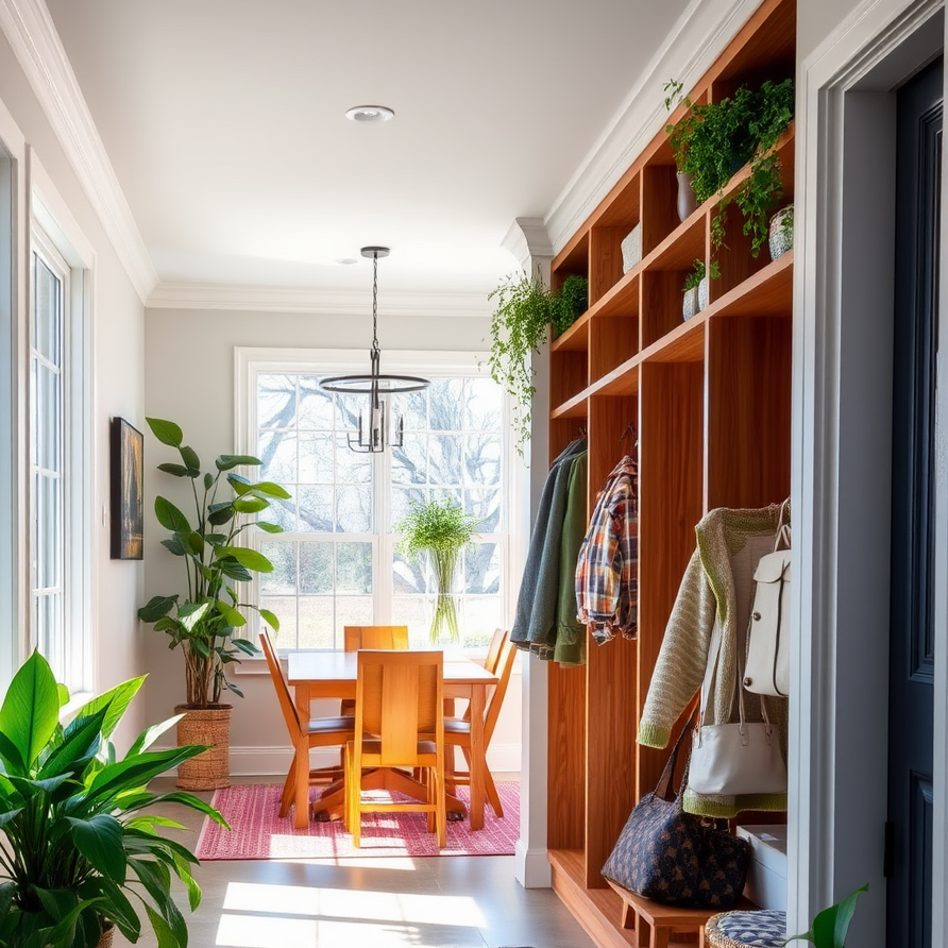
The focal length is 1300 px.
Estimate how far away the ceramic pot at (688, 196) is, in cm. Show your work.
Edges: (682, 172), (682, 222)
True size ≈ 13.5 cm
Apparent size = 222 - 172 = 50 px
Depth = focal length · true size / apparent size = 1300 · 13.5 / 50 = 351.0 cm
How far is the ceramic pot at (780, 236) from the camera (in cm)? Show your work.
Edges: (791, 205), (772, 261)
True size ≈ 12.8 cm
Apparent size = √((791 - 772)² + (261 - 205)²) = 59 px
Depth = focal length · true size / apparent size = 1300 · 12.8 / 59 = 282.0 cm
